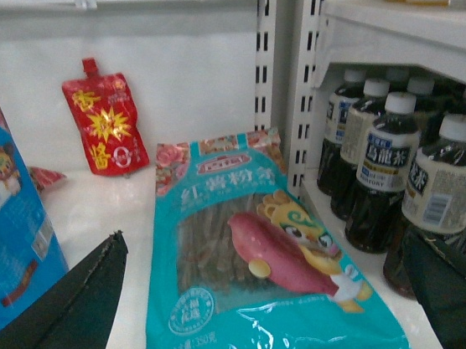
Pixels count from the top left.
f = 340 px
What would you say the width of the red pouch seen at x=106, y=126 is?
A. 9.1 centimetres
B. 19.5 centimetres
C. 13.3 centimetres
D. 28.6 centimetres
A.
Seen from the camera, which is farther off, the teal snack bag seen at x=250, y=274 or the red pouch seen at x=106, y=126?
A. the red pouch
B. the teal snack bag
A.
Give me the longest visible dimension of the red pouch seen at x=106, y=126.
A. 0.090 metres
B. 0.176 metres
B.
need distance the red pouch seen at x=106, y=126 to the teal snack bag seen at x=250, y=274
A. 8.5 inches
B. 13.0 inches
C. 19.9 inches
B.
